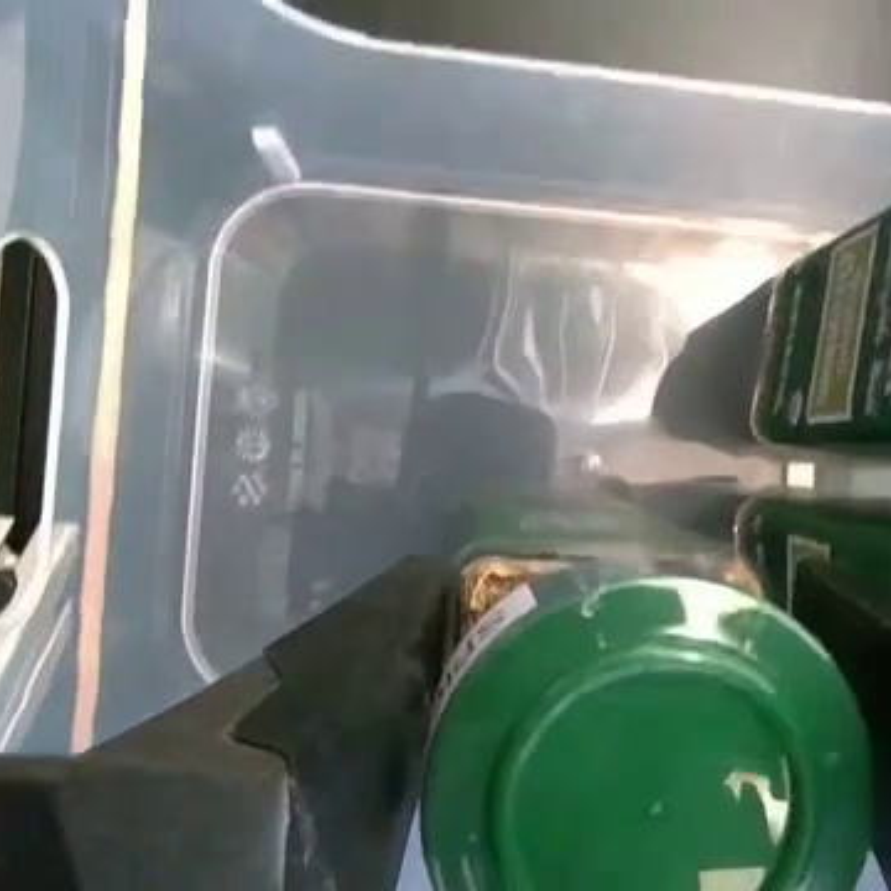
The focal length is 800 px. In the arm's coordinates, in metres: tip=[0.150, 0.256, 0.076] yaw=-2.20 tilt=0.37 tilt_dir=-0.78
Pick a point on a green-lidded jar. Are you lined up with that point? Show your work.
Green-lidded jar: at (632, 758)
Spot straight below the gripper: (624, 588)
Error right in the picture ≈ -0.005 m
Error up in the picture ≈ -0.011 m
Picture right, in the arm's axes = (cos(yaw), sin(yaw)) = (cos(-2.20), sin(-2.20)) = (-0.589, -0.808)
Picture up, in the arm's axes = (-sin(yaw), cos(yaw)) = (0.808, -0.589)
Move = error right × picture right + error up × picture up = -0.005 × (-0.589, -0.808) + (-0.011) × (0.808, -0.589) = (-0.006, 0.011) m
Goal = tip + move = (0.150, 0.256) + (-0.006, 0.011) = (0.144, 0.267) m
Length of the move = √((-0.006)² + 0.011²) = 0.013 m
Lined up (within 0.02 m)? 0.013 < 0.02, so yes
